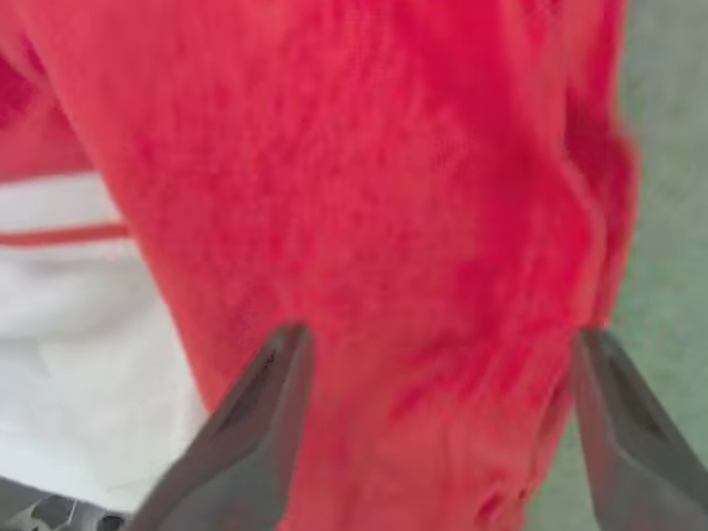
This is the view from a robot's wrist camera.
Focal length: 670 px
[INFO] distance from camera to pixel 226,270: 139 mm
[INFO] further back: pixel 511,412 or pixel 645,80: Pixel 511,412
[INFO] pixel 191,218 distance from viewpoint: 139 mm
